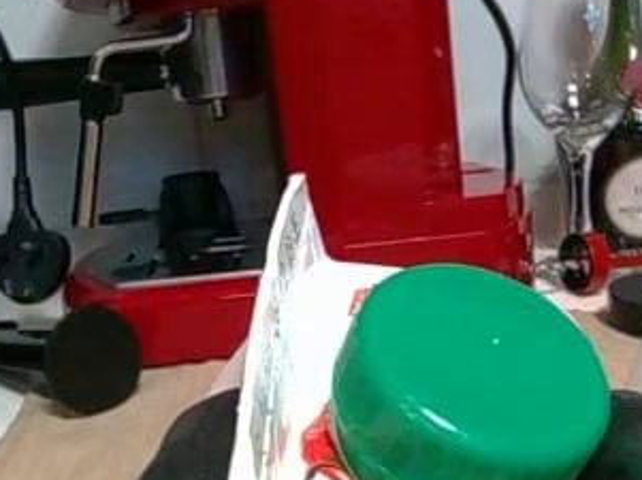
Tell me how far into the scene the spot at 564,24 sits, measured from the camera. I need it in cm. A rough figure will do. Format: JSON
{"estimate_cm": 55}

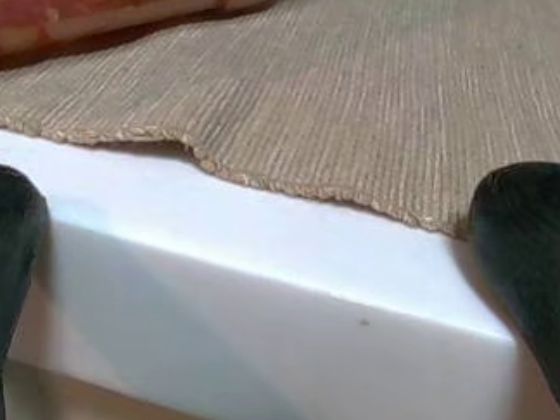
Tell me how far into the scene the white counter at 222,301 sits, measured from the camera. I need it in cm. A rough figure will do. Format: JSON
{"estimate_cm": 11}

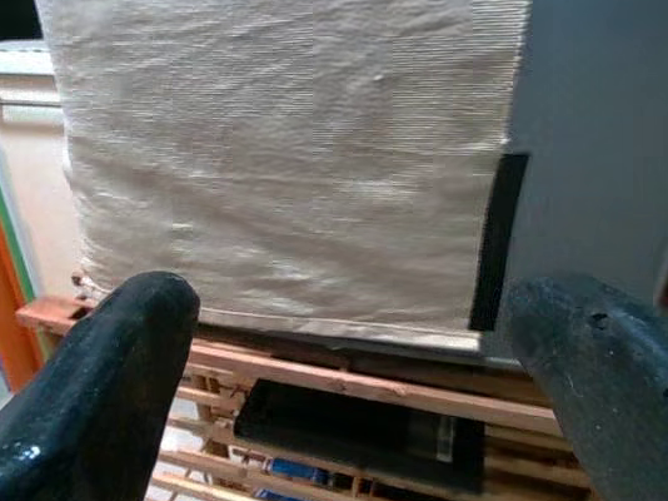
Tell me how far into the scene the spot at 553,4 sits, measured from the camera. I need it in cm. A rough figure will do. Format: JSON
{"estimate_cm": 26}

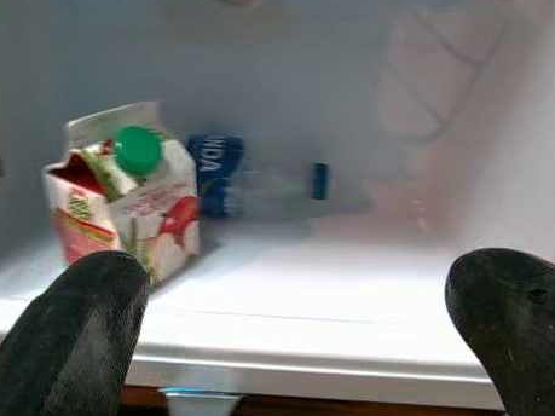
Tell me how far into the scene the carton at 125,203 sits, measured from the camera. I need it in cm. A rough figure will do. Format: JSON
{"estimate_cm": 28}

